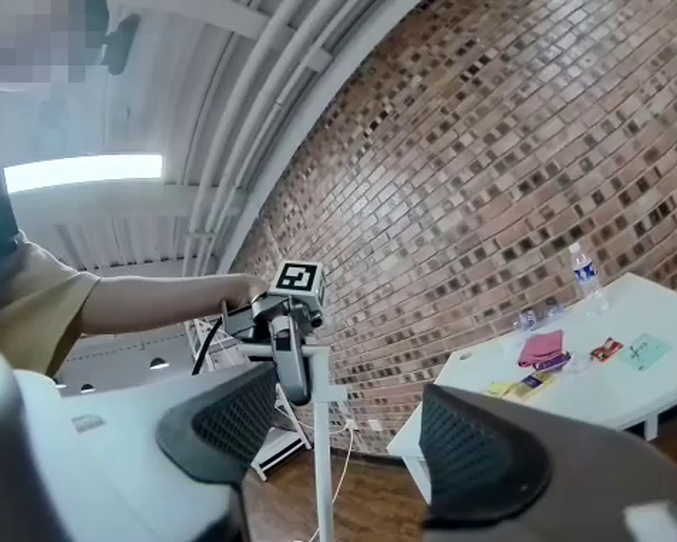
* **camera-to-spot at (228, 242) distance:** 2.59 m
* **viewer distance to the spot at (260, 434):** 0.08 m
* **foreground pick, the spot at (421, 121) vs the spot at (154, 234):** The spot at (421, 121)
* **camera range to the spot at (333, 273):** 1.36 m
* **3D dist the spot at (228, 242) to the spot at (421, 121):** 2.54 m
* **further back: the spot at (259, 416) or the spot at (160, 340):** The spot at (160, 340)
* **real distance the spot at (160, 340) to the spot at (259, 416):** 6.64 m
